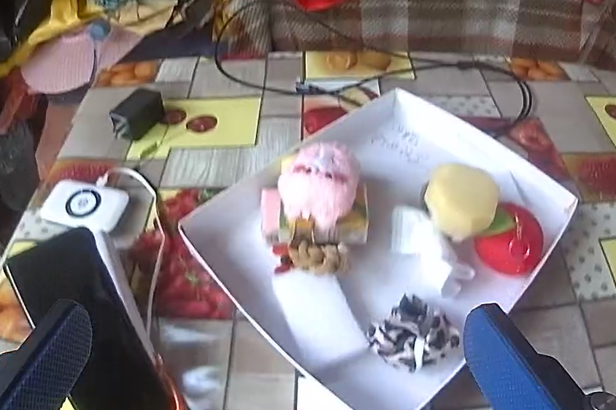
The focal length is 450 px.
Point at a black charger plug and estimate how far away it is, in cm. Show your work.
Pixel: (137, 114)
Endpoints: (114, 132), (161, 96)
Size in pixels = sqrt((161 - 114)**2 + (132 - 96)**2) = 59 px
Actual size ~ 7.5 cm
Depth = focal length * actual size / size in pixels = 450 * 7.5 / 59 = 57.2 cm
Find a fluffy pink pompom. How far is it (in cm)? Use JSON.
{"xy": [321, 179], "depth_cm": 33.4}
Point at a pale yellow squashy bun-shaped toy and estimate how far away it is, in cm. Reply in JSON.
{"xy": [462, 199], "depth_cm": 34.0}
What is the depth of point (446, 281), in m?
0.333
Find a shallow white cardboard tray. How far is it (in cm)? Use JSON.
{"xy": [210, 238], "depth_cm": 41.5}
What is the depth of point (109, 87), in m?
0.632
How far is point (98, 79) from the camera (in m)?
0.648
